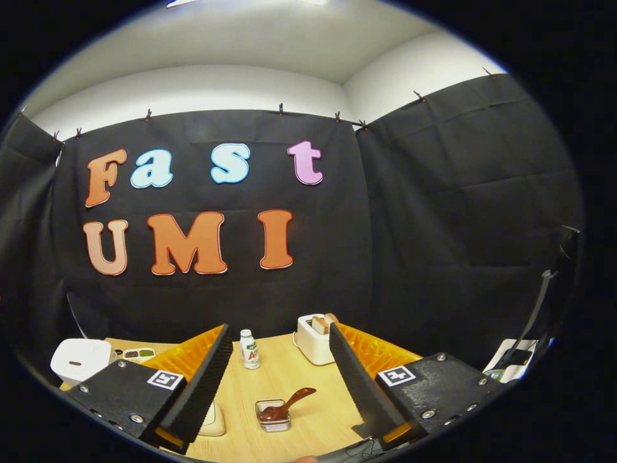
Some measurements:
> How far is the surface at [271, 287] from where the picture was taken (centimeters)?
96.1 cm
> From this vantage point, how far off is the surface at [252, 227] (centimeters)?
93.4 cm
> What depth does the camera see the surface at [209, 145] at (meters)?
0.858 m
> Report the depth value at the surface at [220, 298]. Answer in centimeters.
86.0 cm
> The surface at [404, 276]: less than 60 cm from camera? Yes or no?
no
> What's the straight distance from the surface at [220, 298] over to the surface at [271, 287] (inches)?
10.2 in
